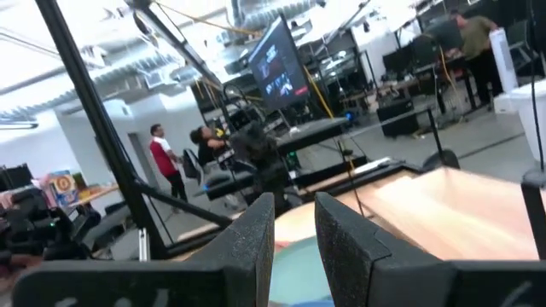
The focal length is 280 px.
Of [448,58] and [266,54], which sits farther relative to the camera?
[448,58]

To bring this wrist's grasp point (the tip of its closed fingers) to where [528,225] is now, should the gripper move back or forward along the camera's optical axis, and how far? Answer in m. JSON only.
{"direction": "forward", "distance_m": 0.224}

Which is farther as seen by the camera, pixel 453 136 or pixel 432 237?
pixel 453 136

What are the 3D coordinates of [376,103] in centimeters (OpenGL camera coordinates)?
(178.3, 86.3, -466.2)

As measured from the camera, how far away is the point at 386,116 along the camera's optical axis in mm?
4168

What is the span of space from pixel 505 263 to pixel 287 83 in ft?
4.224

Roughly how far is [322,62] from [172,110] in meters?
2.581

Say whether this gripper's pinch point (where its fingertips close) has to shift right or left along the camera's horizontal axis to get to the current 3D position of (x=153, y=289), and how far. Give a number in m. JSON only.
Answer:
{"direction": "left", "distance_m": 0.026}

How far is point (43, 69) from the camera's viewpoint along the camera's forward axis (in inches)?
138.73

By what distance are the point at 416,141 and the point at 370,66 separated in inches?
69.25

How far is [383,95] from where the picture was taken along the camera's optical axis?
4.607 m

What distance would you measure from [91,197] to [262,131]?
2168mm

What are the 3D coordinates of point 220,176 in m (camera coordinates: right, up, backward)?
(-0.233, -0.099, -1.278)

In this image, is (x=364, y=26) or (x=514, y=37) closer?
(x=514, y=37)

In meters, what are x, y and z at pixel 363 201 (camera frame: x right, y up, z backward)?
(0.188, -0.095, -0.560)

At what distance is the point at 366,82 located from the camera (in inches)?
184.37

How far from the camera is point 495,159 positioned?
2391 millimetres

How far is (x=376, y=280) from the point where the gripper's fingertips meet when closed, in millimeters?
54

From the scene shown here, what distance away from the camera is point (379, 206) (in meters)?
0.509

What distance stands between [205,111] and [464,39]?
3758 millimetres

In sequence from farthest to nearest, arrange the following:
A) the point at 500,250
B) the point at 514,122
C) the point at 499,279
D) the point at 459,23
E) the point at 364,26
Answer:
the point at 364,26, the point at 459,23, the point at 514,122, the point at 500,250, the point at 499,279

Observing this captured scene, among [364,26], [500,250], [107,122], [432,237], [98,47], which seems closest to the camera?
[500,250]

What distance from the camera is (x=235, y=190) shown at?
121.4 centimetres

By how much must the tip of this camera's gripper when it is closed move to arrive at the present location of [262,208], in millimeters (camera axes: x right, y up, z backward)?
(-13, 1, 19)

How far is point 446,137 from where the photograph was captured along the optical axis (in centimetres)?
339.6

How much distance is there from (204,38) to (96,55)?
156.1 centimetres

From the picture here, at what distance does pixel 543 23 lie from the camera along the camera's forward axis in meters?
3.246
